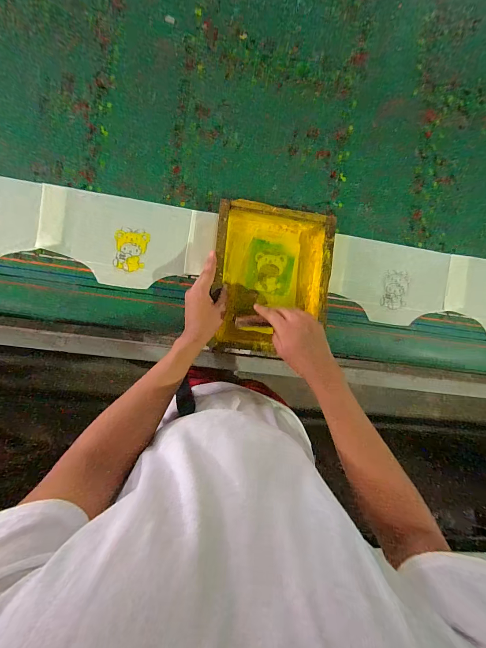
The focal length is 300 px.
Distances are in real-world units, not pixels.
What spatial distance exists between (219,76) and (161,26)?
0.150m

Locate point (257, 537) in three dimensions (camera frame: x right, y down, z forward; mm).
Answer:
(12, 181, 255)

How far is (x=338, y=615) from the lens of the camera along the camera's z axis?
20.1 centimetres

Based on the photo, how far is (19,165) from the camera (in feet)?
2.084

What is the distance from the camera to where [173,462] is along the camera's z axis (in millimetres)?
338

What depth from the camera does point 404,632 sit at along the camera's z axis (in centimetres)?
20.0

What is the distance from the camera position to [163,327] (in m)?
0.646

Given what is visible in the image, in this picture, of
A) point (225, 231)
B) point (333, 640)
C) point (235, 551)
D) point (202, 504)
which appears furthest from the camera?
point (225, 231)

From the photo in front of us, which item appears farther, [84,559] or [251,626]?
[84,559]

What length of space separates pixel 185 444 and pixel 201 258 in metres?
0.389

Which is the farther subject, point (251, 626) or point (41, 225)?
point (41, 225)

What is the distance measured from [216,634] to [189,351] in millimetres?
396

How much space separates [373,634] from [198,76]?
0.890 metres

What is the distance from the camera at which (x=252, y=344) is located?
62.6 cm

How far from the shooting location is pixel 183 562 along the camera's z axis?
215 millimetres

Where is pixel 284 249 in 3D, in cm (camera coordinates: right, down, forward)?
(9.0, -16.2, 65.3)

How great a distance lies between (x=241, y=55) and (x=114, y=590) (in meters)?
0.876

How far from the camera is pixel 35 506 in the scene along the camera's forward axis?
11.26 inches

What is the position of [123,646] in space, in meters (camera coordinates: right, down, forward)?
(-0.065, 0.176, 0.164)

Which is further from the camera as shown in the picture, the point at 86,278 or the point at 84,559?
the point at 86,278

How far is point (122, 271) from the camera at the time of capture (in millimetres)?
624

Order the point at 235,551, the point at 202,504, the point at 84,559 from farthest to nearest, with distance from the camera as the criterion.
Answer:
the point at 202,504, the point at 235,551, the point at 84,559

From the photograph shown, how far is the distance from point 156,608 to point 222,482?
0.133 meters
